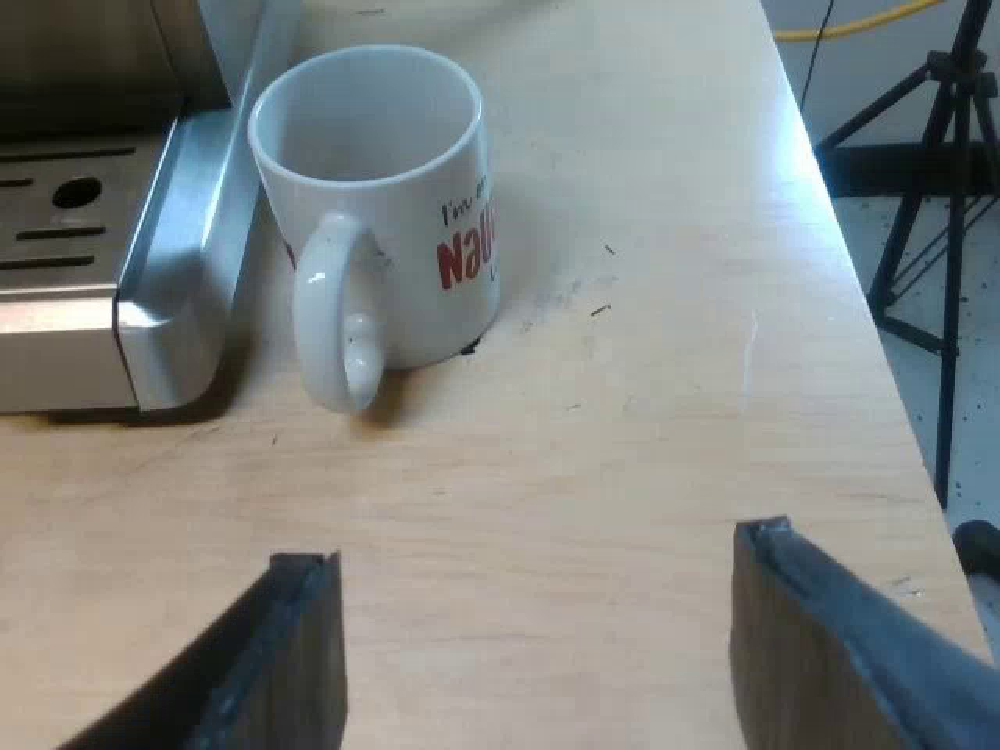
- Is it the white mug seen at x=383, y=211 or the tripod seen at x=955, y=203 that's closer to the camera?
= white mug
- what length is the white mug seen at x=383, y=211
Give it in meters. Number only.
= 0.123
- Please work out how wide the white mug seen at x=383, y=211 is. Give it in meters. Number only.
= 0.076
